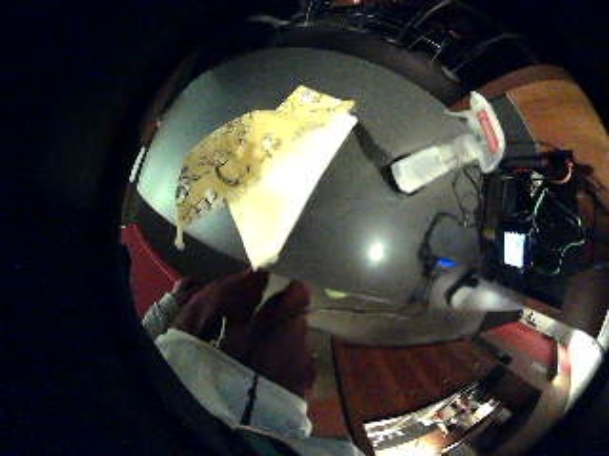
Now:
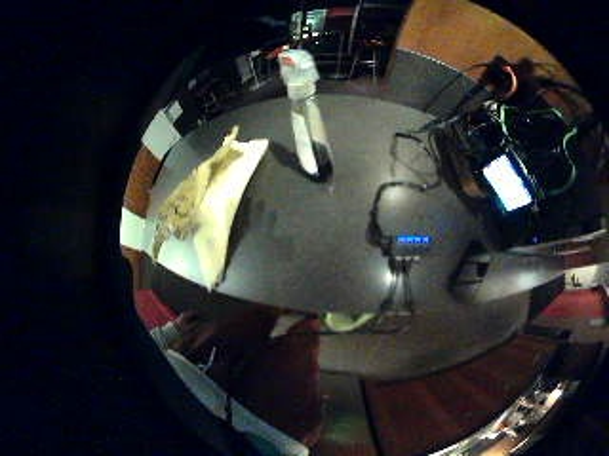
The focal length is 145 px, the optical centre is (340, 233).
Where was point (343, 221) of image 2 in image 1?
[406, 234]
